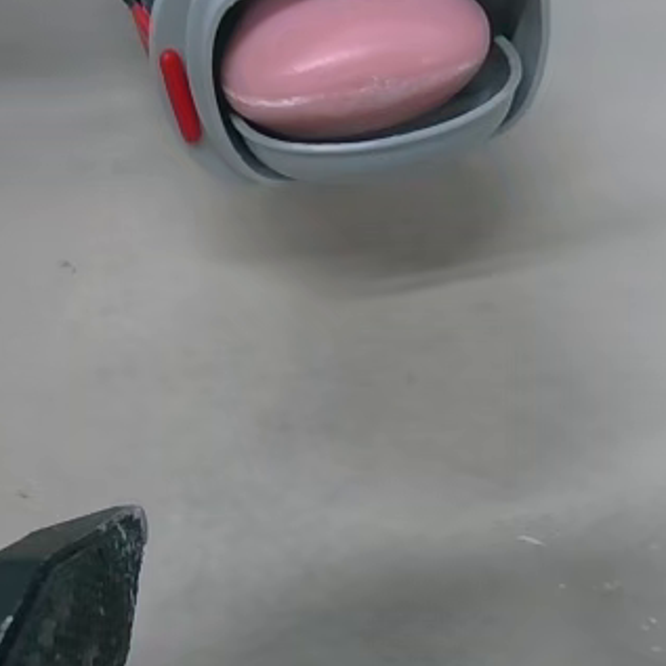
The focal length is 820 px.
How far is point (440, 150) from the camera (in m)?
0.146
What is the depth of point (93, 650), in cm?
8.1
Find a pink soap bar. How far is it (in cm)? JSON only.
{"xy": [351, 53], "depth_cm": 13.5}
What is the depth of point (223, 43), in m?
0.140
